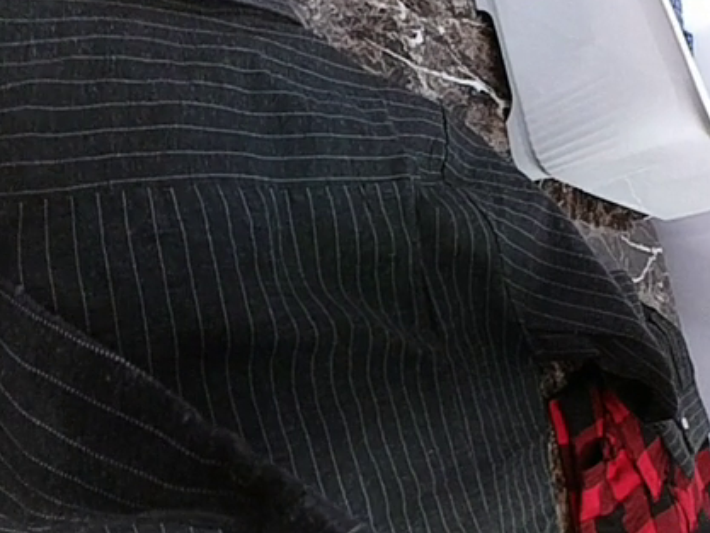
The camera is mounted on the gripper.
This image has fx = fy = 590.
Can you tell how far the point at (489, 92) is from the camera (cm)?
46.0 cm
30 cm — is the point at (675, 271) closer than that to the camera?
No
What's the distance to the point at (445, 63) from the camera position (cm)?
42.9 cm
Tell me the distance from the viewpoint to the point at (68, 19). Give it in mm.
227 mm
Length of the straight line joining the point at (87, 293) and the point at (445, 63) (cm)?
32.3 cm
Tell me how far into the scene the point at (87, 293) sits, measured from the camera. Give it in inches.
8.3 in
